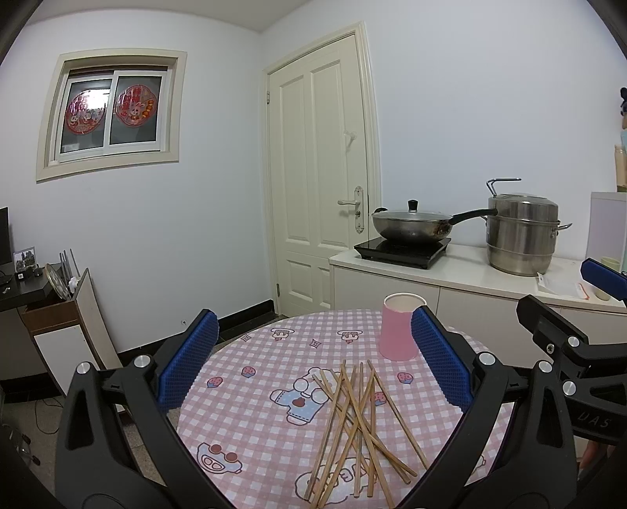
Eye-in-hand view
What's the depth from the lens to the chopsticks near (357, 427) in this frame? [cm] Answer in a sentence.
The distance between the lens and the chopsticks near (357, 427) is 24.5 centimeters.

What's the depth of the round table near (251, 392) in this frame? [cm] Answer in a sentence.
Measured from the camera, the round table near (251, 392) is 32.4 centimeters away.

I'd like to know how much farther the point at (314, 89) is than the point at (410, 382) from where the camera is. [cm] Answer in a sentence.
The front-to-back separation from the point at (410, 382) back to the point at (314, 89) is 100.0 centimeters.

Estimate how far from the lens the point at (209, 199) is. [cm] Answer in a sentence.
The point at (209, 199) lies at roughly 151.8 centimeters from the camera.

